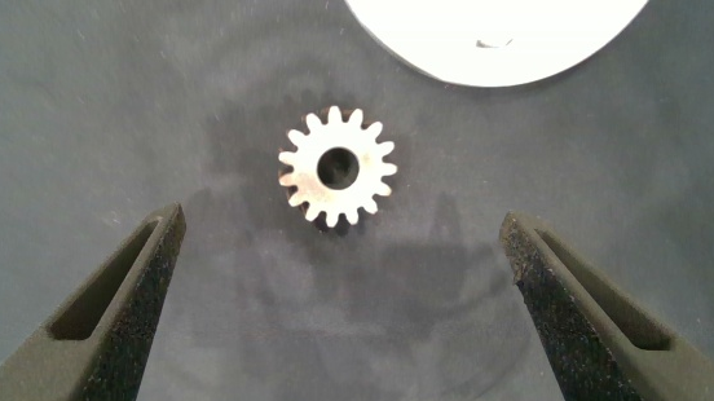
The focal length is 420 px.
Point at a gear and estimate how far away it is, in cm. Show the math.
Pixel: (340, 168)
Edge pixels: (338, 108), (338, 219)
Span in pixels = 219 - 108 = 111 px
Real span ≈ 4.0 cm
Depth = focal length × real span / span in pixels = 420 × 4.0 / 111 = 15.1 cm
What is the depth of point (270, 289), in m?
0.18
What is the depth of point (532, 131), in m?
0.18
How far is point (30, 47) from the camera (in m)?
0.15
